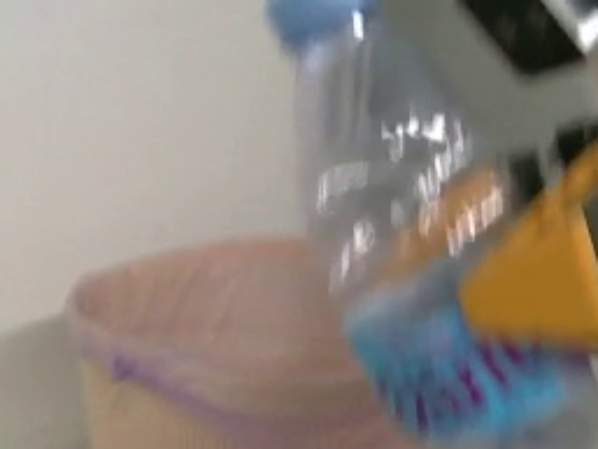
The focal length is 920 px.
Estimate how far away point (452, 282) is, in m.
0.268
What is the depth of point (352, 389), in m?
0.491
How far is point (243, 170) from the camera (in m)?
0.916
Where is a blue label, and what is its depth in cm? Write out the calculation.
Location: (457, 387)
Edges: (375, 384), (560, 361)
Apparent size = √((560 − 375)² + (384 − 361)²) = 186 px
Real size ≈ 5.5 cm
Depth = focal length × real size / apparent size = 920 × 5.5 / 186 = 27.2 cm
